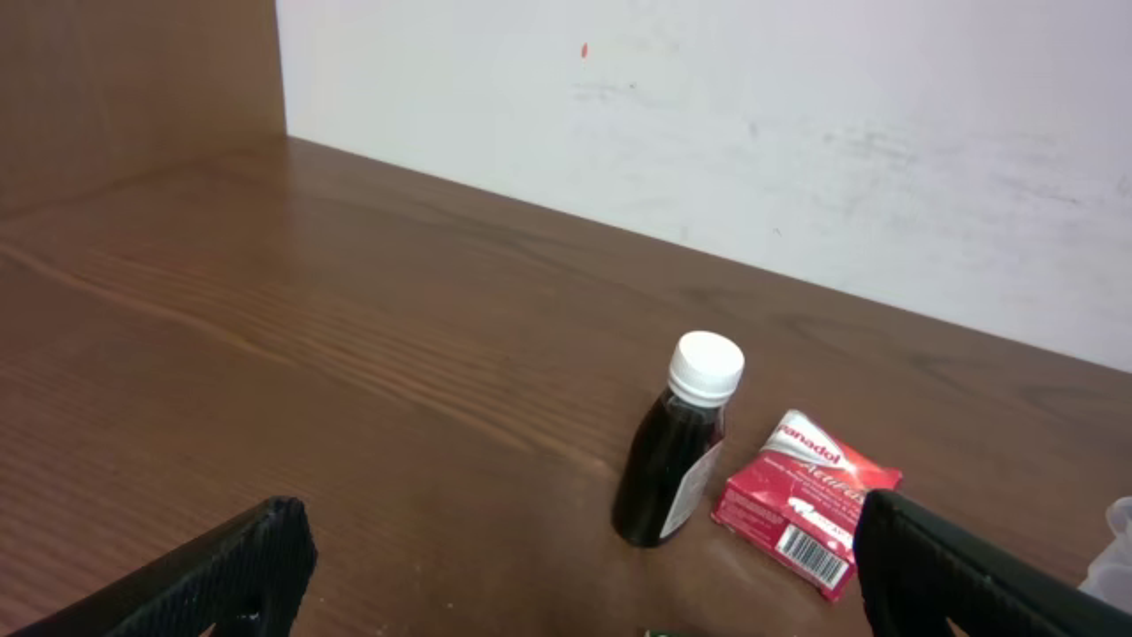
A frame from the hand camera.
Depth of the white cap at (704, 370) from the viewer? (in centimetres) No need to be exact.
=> 24
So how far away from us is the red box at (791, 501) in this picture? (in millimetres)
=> 286
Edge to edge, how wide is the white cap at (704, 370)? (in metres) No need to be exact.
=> 0.03
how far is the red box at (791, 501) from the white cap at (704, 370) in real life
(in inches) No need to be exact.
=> 4
